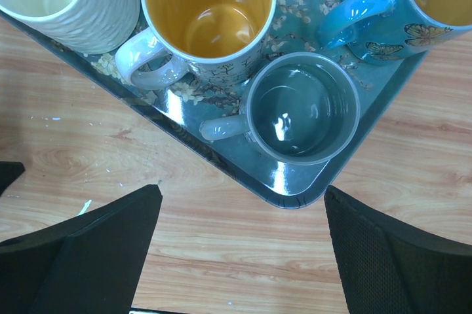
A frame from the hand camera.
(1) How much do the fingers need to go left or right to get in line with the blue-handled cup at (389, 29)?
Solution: Laterally, the blue-handled cup at (389, 29) lies away from the gripper tips by 11.5 centimeters to the right.
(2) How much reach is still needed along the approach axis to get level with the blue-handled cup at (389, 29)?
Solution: Ignoring sideways offset, the blue-handled cup at (389, 29) is ahead of the fingertips along the gripper's axis by 13.8 centimeters.
